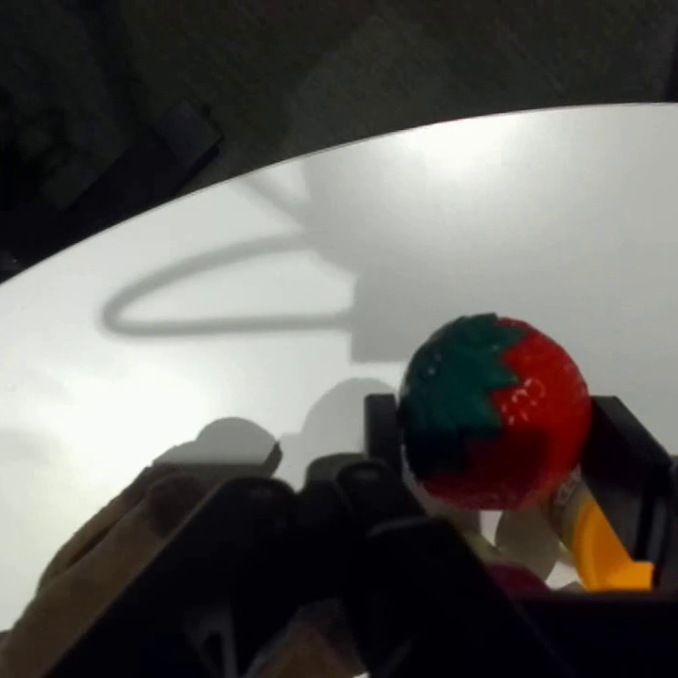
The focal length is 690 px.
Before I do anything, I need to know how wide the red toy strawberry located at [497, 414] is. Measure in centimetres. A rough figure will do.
4 centimetres
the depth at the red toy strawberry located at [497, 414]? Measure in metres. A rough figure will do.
0.14 metres
